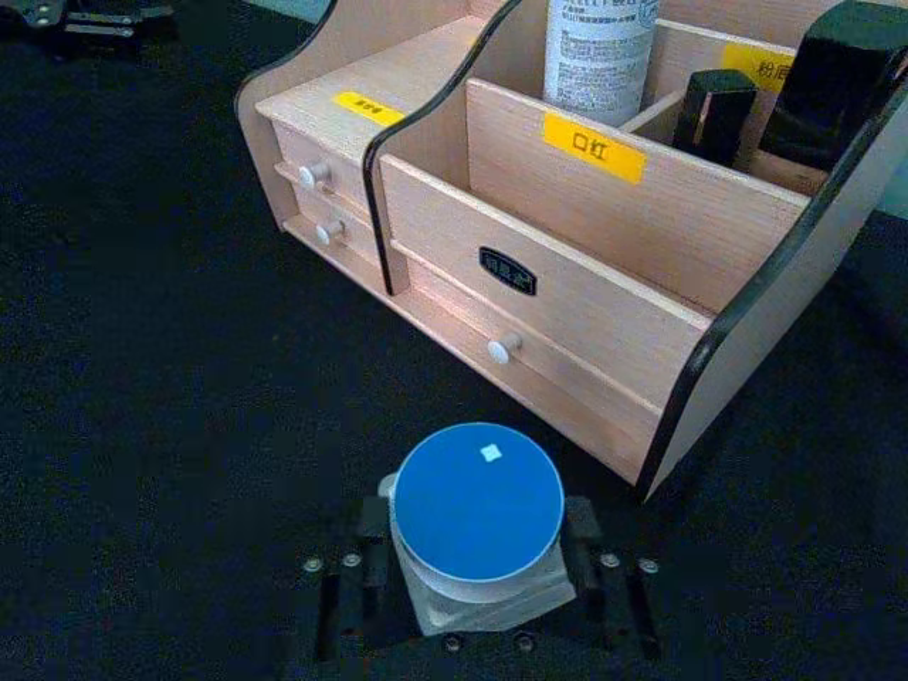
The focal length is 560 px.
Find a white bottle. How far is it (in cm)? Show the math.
Position in the image: (600, 39)
Edges: (547, 56), (648, 64)
Size in pixels = √((648 − 547)² + (64 − 56)²) = 101 px
Real size ≈ 4.2 cm
Distance from the camera = focal length × real size ÷ size in pixels = 560 × 4.2 ÷ 101 = 23.3 cm
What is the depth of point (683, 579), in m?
0.205
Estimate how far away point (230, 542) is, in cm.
22.7
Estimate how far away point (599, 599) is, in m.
0.132
